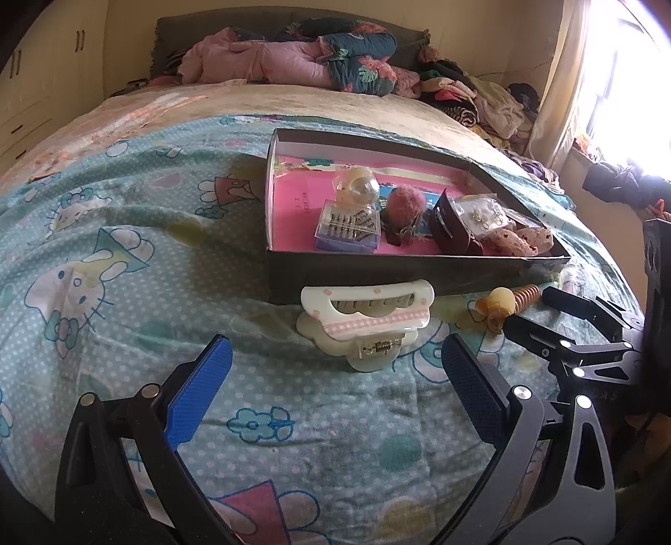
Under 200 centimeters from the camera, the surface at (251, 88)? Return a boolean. true
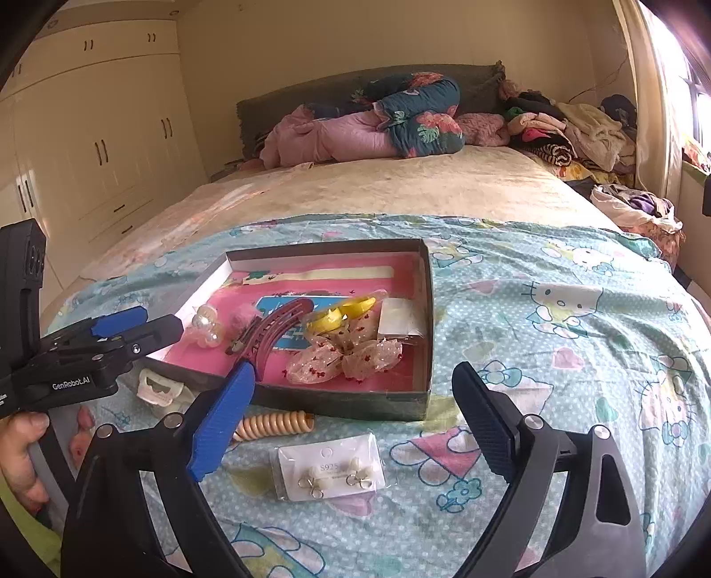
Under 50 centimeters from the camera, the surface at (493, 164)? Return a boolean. false
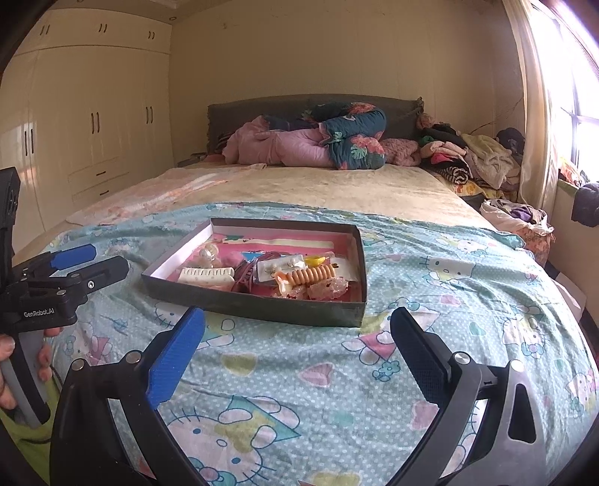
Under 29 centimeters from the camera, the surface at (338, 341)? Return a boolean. true
